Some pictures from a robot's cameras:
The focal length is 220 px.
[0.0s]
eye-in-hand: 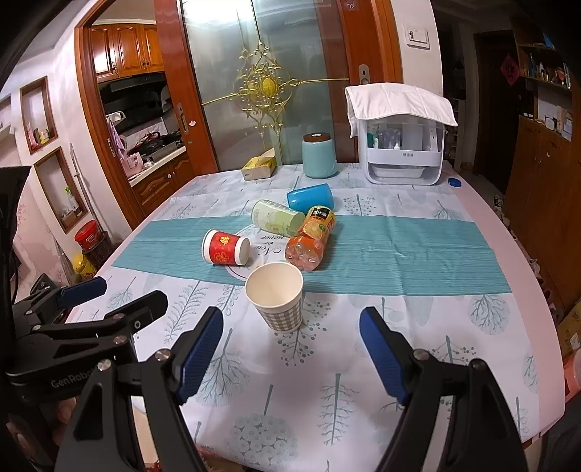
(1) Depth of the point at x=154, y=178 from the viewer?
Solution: 56.4 inches
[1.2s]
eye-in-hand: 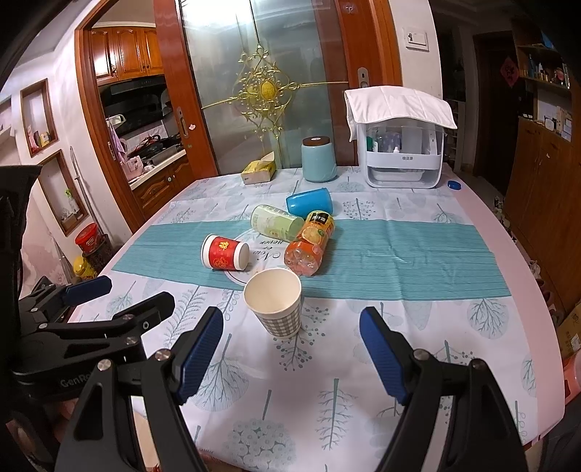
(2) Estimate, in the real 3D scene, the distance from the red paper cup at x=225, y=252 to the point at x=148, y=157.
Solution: 66.2 inches
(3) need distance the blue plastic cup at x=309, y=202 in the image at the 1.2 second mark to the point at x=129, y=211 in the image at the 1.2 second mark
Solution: 52.8 inches
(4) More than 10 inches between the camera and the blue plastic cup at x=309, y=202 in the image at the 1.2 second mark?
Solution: yes
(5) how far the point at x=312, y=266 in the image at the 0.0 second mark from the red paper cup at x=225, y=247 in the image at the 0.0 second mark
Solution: 6.3 inches
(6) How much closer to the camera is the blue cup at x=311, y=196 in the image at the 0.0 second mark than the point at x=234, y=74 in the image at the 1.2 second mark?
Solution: 6.1 inches
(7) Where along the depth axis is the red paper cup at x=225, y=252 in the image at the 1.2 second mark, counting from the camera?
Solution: 15.6 inches
